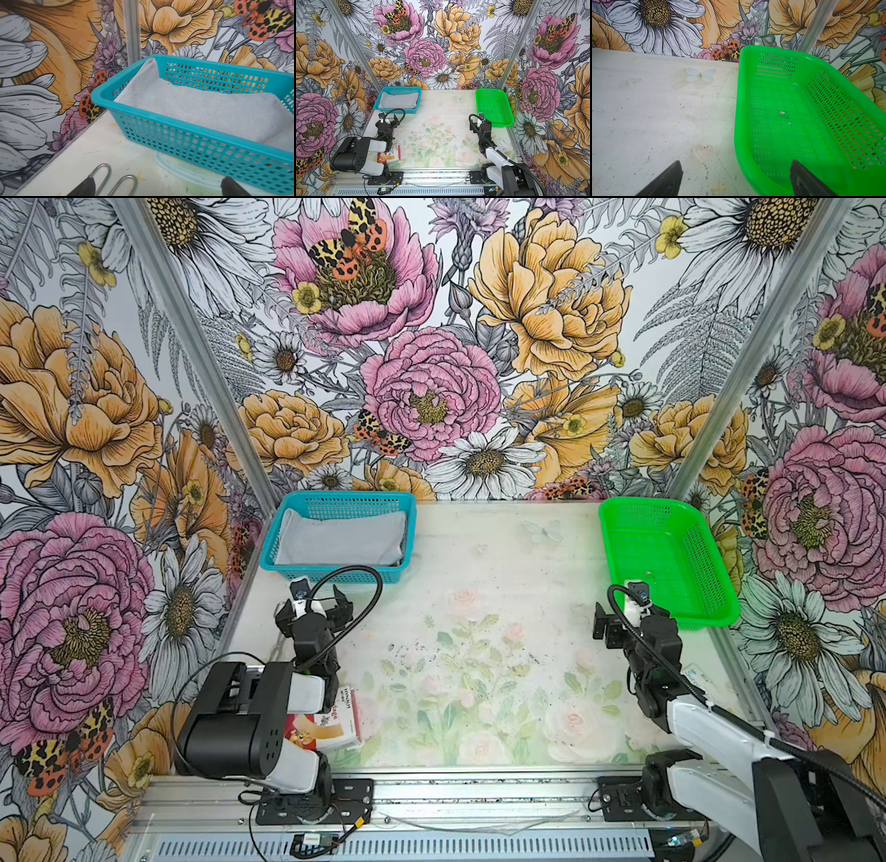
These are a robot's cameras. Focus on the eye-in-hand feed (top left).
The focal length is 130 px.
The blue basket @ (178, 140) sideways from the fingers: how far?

3.0 centimeters to the right

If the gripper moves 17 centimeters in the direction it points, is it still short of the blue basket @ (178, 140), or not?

No

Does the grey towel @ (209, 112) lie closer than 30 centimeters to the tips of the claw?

Yes

